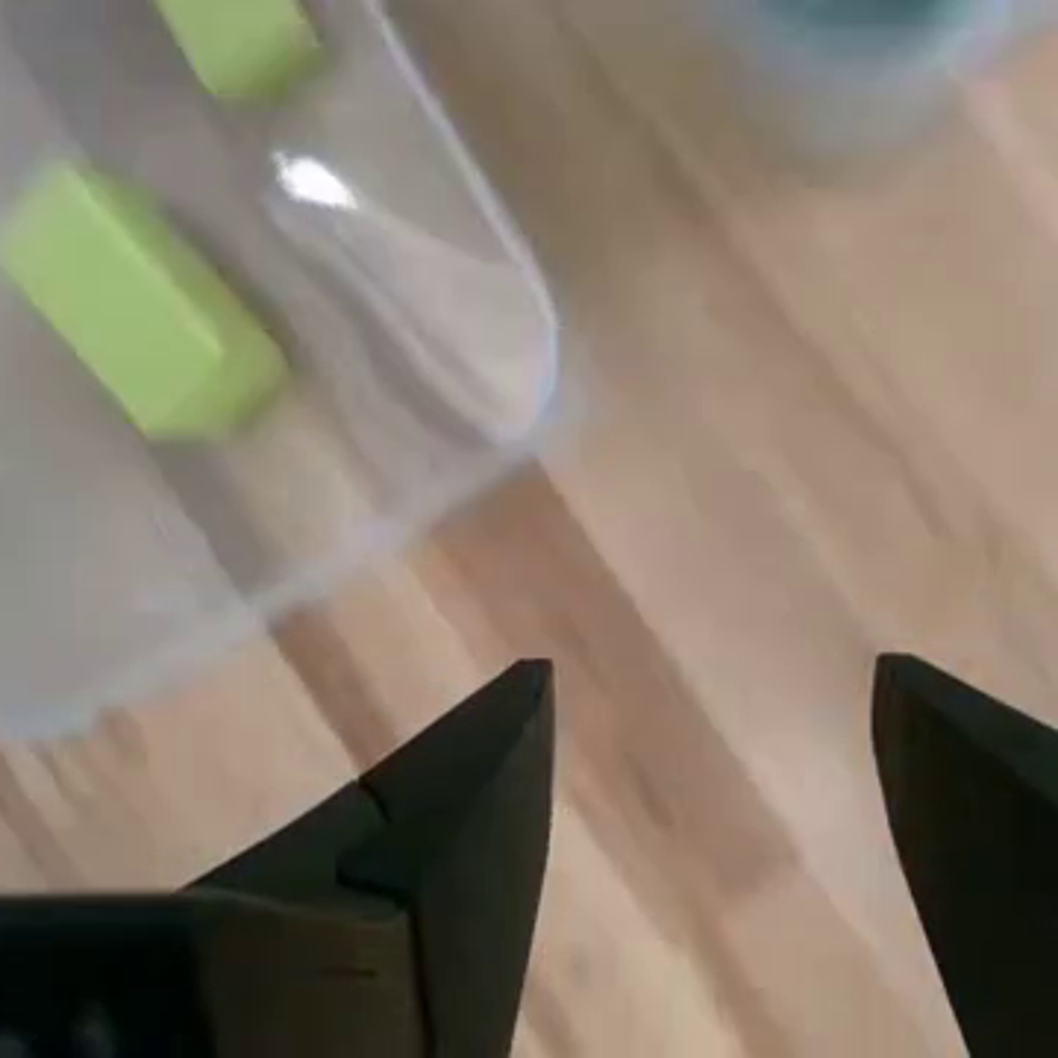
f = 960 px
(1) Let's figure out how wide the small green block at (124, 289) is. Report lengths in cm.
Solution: roughly 3.9 cm
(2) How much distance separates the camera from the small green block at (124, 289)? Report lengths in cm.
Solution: 21.9 cm or so.
